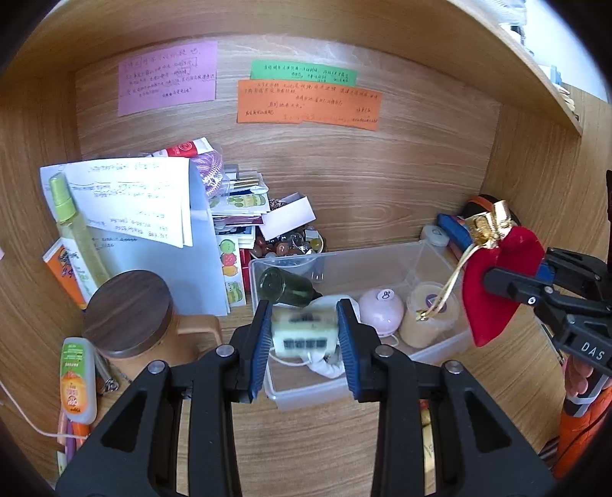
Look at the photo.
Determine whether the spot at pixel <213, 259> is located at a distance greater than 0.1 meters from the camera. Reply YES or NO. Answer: YES.
